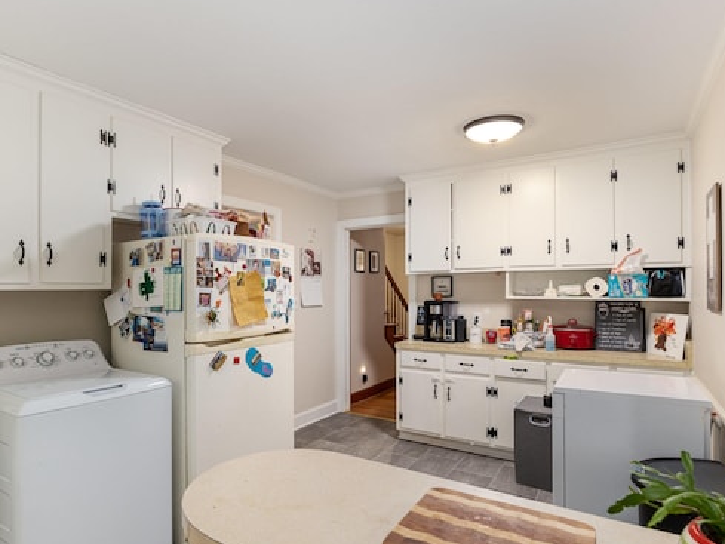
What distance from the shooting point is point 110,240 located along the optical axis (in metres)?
2.46

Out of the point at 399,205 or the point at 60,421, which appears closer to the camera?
the point at 60,421

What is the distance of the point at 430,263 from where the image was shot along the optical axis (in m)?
4.17

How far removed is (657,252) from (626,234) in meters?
0.23

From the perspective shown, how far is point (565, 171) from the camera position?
372cm

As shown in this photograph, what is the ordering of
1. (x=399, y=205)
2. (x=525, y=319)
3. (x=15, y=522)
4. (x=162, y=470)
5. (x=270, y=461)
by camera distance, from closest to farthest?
1. (x=270, y=461)
2. (x=15, y=522)
3. (x=162, y=470)
4. (x=525, y=319)
5. (x=399, y=205)

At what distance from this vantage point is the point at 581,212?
12.0 ft

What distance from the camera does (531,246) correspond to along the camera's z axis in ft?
12.5

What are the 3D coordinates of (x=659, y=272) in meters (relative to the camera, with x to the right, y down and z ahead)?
(2.14, 0.01, 3.50)

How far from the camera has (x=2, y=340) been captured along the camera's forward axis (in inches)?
86.4

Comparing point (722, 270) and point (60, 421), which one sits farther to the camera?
point (722, 270)

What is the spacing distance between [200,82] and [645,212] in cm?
315

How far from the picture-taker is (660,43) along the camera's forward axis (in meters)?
2.18

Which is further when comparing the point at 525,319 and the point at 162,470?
the point at 525,319

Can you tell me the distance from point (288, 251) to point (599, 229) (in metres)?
2.39

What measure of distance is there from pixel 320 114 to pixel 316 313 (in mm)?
2327

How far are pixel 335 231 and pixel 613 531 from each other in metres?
4.23

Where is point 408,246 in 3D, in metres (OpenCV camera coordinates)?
(0.41, -0.23, 4.28)

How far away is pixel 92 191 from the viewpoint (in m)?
2.37

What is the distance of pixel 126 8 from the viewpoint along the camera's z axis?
171 centimetres

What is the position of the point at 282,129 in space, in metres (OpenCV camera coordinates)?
(-0.55, -0.95, 3.01)

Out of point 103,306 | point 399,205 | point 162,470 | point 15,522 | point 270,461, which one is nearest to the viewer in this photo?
point 270,461

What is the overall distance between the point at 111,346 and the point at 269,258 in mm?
1114
